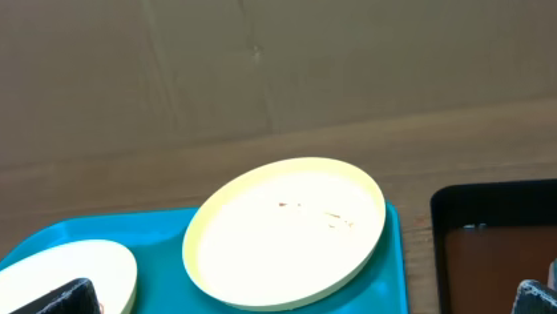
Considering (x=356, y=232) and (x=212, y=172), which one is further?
(x=212, y=172)

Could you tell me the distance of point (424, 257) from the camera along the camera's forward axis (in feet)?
1.160

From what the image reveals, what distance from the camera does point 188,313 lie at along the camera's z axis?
1.185 ft

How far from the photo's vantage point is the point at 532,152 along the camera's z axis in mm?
447

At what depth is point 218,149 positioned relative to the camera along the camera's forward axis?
0.649m

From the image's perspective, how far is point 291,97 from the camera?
627 millimetres

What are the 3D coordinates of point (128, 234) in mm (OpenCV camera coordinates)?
(-166, 86, 491)

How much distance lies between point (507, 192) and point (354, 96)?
11.72 inches

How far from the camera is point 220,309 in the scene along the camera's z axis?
35.7 centimetres

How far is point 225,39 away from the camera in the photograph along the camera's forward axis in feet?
1.992

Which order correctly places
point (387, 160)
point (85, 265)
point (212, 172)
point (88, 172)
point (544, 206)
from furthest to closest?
point (88, 172) > point (212, 172) > point (387, 160) > point (85, 265) > point (544, 206)

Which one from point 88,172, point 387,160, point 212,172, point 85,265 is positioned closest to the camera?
point 85,265

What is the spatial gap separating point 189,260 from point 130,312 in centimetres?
6.3

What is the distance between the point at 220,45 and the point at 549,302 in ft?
1.906

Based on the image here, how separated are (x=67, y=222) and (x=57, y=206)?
0.334ft

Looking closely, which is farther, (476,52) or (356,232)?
(476,52)

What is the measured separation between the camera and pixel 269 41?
59.7cm

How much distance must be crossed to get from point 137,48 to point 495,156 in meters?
0.505

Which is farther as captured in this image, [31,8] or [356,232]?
[31,8]

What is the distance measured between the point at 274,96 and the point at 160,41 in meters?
0.182

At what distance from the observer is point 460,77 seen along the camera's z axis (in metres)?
0.566

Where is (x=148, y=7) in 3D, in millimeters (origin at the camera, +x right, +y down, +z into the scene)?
(-181, -210, 608)

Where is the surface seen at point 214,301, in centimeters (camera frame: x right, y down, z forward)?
(-5.2, 12.0, 36.6)
